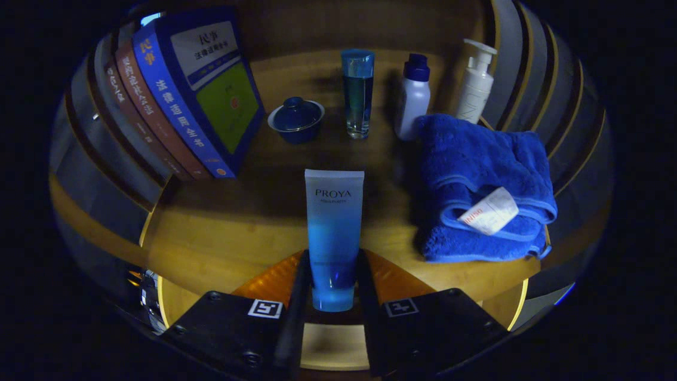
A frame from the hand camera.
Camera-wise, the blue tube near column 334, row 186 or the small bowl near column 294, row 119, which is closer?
blue tube
